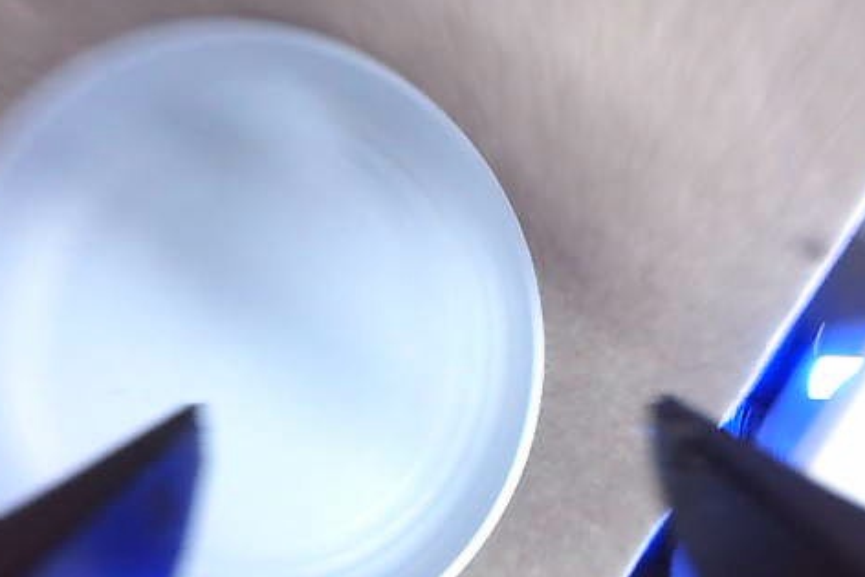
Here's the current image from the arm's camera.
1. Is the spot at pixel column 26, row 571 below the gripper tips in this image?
Yes.
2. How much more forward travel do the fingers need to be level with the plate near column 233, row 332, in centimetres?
14.5 cm.
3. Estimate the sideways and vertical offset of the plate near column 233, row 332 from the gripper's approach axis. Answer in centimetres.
Left by 6.6 cm; down by 4.9 cm.
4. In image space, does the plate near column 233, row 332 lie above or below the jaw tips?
Above.
